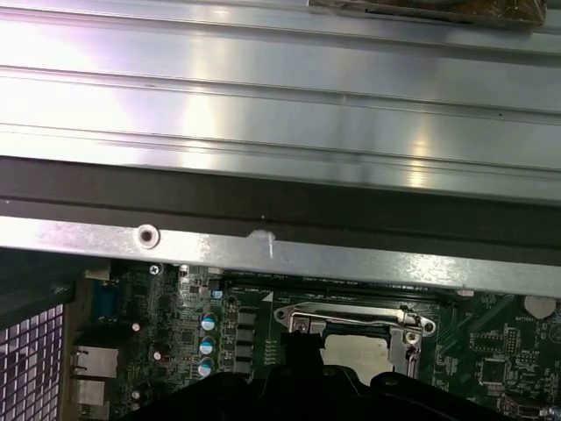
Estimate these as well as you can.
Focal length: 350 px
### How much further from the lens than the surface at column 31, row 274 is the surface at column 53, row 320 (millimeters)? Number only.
54

